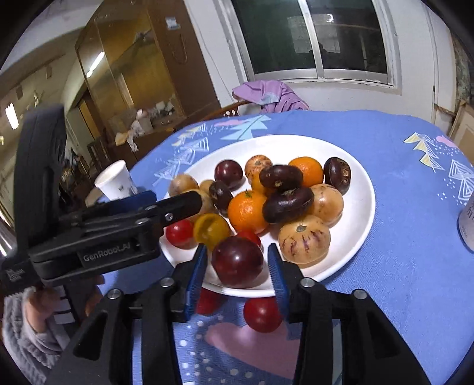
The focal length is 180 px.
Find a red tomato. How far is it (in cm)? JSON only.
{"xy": [262, 316], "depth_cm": 11.1}
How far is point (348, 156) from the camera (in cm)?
20.1
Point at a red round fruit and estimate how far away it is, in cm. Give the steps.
Location: (236, 259)
Edges: (215, 247), (257, 276)
Size in pixels = √((257 − 215)² + (276 − 247)²) = 51 px
True size ≈ 3.7 cm
Depth = focal length × true size ÷ size in pixels = 180 × 3.7 ÷ 51 = 13.1 cm
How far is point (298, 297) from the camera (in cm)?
6.8
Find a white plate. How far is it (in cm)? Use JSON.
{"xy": [349, 233], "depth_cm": 14.3}
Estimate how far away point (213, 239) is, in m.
0.166
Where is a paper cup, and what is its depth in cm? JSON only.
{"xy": [114, 181], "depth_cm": 25.8}
